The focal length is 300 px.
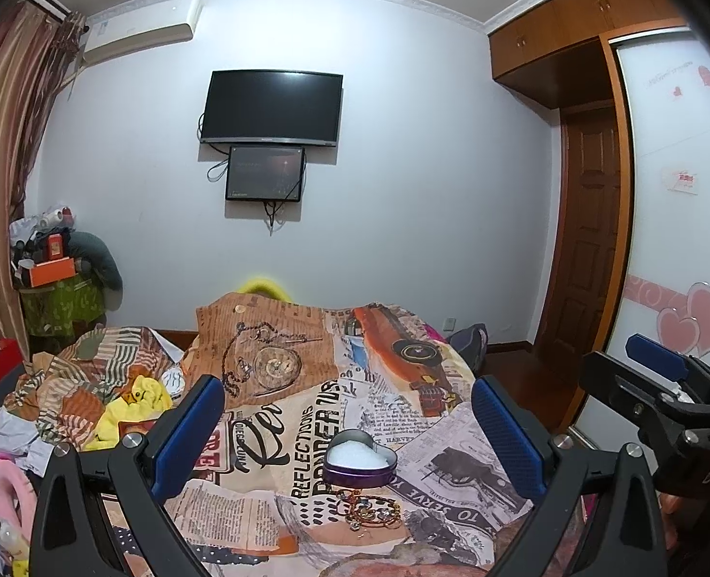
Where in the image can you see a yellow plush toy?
[135,407]

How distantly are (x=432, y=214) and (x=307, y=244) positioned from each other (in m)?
0.764

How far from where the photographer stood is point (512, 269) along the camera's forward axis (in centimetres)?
194.4

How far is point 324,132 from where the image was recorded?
54.59 inches

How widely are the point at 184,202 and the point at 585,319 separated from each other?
2.599 metres

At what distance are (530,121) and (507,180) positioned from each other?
1.981ft

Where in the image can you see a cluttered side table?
[60,286]

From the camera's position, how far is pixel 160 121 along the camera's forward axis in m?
1.196

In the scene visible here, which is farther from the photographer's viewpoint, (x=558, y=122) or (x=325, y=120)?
(x=558, y=122)

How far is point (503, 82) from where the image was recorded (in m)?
1.534

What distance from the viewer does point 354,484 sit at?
31.5 cm

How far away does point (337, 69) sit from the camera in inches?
53.27

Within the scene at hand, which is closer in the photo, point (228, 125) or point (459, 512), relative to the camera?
point (459, 512)

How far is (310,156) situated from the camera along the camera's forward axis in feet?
4.808

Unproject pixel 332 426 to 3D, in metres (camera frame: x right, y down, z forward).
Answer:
(-0.037, 0.228, 0.448)

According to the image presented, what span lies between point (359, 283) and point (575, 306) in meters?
1.549

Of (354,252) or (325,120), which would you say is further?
(354,252)

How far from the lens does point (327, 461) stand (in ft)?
1.056

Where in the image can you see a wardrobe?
[673, 215]

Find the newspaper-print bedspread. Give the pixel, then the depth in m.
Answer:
(270, 368), 0.715 m

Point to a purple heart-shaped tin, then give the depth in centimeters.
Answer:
(359, 460), 35.5 centimeters

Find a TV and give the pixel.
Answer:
(273, 106)

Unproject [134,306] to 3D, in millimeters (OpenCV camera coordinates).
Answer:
(-1329, 104, 1416)
